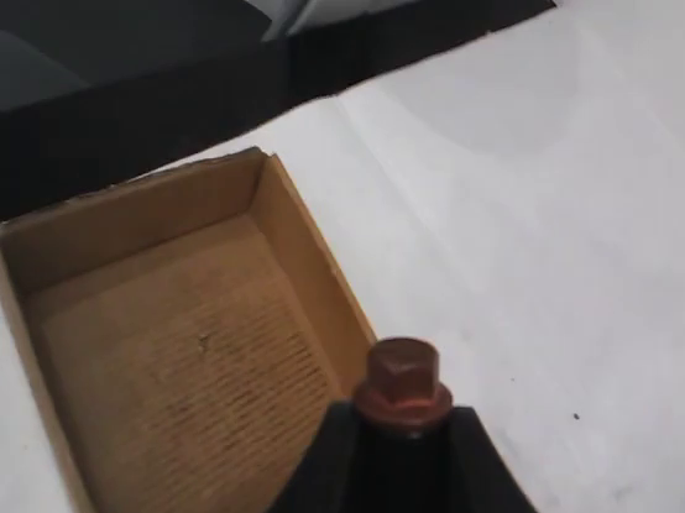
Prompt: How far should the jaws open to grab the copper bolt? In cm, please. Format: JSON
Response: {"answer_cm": 1.6}

